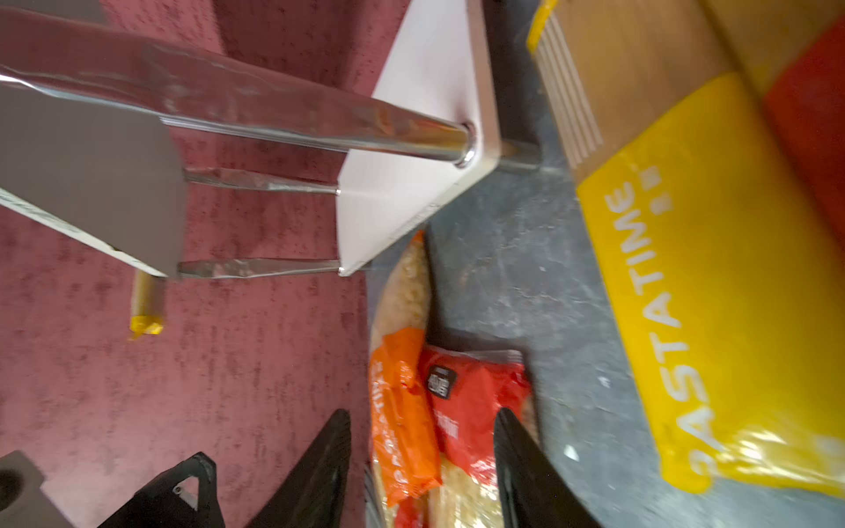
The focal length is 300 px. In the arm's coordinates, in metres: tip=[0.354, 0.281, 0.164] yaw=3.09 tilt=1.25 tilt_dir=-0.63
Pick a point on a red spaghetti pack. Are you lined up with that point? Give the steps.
Red spaghetti pack: pixel (473, 382)
Spot straight below the gripper: (654, 376)
Offset right in the image ≈ -0.131 m
Offset up in the image ≈ -0.037 m
Image right, in the arm's axes = (cos(yaw), sin(yaw)) = (cos(3.09), sin(3.09)) = (-0.999, 0.052)
Image up, in the arm's axes = (-sin(yaw), cos(yaw)) = (-0.052, -0.999)
Move = offset right · image right + offset up · image up = -0.131 · (-0.999, 0.052) + (-0.037) · (-0.052, -0.999) = (0.133, 0.030) m
Target = tip + move = (0.354, 0.281) + (0.133, 0.030) = (0.487, 0.311) m
Distance to move = √(0.133² + 0.030²) = 0.136 m
Lined up (within 0.02 m)? 0.136 ≥ 0.02, so no
